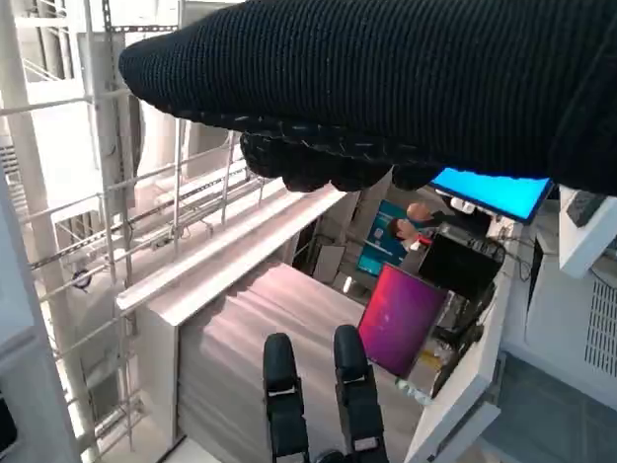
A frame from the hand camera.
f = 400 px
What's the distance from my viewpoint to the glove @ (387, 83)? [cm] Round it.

Approx. 6 cm

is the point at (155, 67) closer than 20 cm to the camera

Yes

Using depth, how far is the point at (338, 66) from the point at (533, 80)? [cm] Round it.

Approx. 3 cm

